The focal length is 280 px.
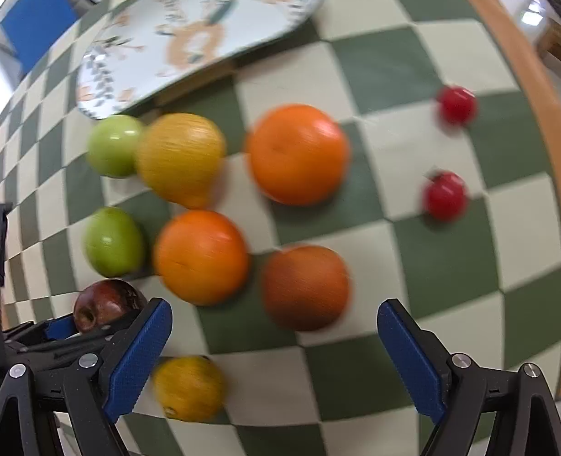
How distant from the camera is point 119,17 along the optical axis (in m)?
0.201

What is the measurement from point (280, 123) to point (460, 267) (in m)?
0.136

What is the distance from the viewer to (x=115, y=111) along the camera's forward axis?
7.40 inches

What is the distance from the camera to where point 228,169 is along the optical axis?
7.20 inches

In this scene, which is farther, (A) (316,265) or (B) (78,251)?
(B) (78,251)

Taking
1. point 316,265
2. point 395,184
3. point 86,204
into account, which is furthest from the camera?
point 86,204

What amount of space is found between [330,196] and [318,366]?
0.111m

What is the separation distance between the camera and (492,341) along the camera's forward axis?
0.459ft

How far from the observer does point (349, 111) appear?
0.537 feet

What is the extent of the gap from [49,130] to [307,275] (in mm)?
348

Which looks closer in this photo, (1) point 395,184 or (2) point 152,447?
(1) point 395,184

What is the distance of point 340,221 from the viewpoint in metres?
0.166

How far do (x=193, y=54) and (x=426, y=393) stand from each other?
0.795ft

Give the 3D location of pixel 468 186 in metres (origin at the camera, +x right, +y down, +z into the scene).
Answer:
(0.118, -0.025, 0.146)

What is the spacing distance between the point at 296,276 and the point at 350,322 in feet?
0.199

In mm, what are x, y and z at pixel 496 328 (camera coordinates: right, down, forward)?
(147, 68, 139)

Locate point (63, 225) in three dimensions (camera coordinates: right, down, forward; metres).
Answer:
(-0.227, -0.002, 0.230)

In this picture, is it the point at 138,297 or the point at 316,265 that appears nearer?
the point at 316,265

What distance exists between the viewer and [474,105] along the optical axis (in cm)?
13.3

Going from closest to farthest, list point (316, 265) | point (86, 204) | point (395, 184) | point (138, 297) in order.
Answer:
point (316, 265)
point (395, 184)
point (138, 297)
point (86, 204)

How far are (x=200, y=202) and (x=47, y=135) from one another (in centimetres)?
27.3

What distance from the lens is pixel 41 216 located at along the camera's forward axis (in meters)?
0.243

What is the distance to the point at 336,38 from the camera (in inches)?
6.46
